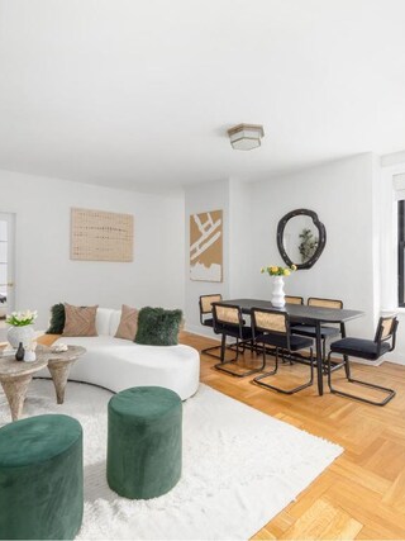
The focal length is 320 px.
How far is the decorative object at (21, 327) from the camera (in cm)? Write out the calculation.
Edge pixels: (16, 311), (16, 348)
Physical size ≈ 31.3 cm
Size in the image = 348 − 311 = 37 px
Depth = focal length × physical size / size in the image = 320 × 31.3 / 37 = 270.7 cm
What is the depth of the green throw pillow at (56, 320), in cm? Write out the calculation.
Edge pixels: (60, 302), (55, 334)
Physical size ≈ 37.3 cm
Size in the image = √((60 − 55)² + (334 − 302)²) = 32 px
Depth = focal length × physical size / size in the image = 320 × 37.3 / 32 = 373.0 cm
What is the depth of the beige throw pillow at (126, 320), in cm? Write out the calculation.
Edge pixels: (132, 306), (124, 339)
Physical size ≈ 37.4 cm
Size in the image = √((132 − 124)² + (339 − 306)²) = 34 px
Depth = focal length × physical size / size in the image = 320 × 37.4 / 34 = 352.0 cm
